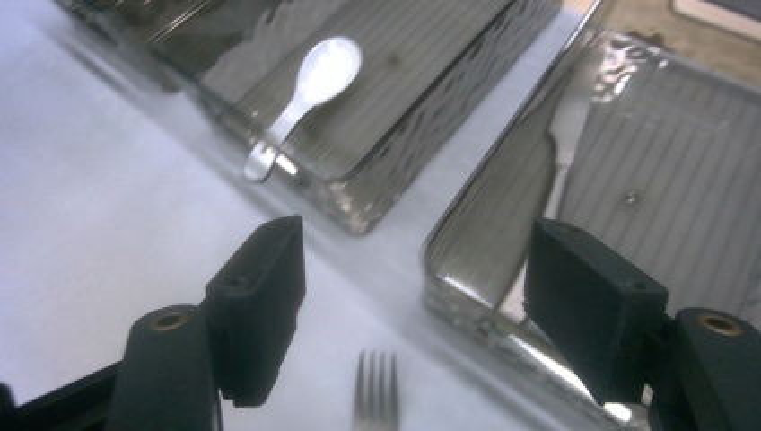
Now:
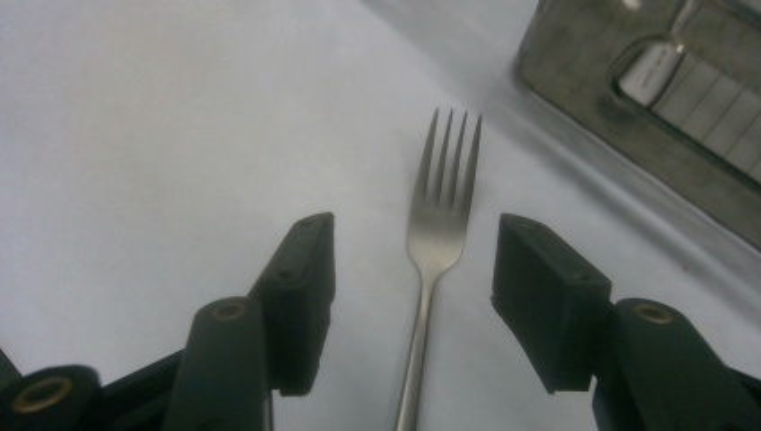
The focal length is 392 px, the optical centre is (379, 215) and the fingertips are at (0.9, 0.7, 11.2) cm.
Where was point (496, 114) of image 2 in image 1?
[413, 333]
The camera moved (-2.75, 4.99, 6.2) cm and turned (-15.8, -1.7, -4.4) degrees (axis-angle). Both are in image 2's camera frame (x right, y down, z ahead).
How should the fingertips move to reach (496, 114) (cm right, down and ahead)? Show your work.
In image 1: (413, 333)
Lens distortion: small
Corrected for the turn = (413, 333) rotated by (15.8, 1.7, 4.4) degrees = (418, 224)
Shift in y = 224 - 114 = 110 px
Pixels from centre = 224 - 215 = 9 px
Depth = (focal length * move down - pixels from centre * move ahead) / shift = (392 * 4.99 - 9 * 6.2) / 110 = (1956.08 - 55.8) / 110 = 1900.28 / 110 = 17.3 cm
Right of the camera = (x - centre x) * depth / focal length = (496 - 379) * 17.3 / 392 = 5.2 cm
Down from the camera = (y - centre y) * depth / focal length = (114 - 215) * 17.3 / 392 = -4.5 cm
Offset = (right, down, depth) - fingertips = (5.2, -4.5, 17.3) - (0.9, 0.7, 11.2) = (4.3, -5.2, 6.1) cm
Would closing now pinch that exact spot? no
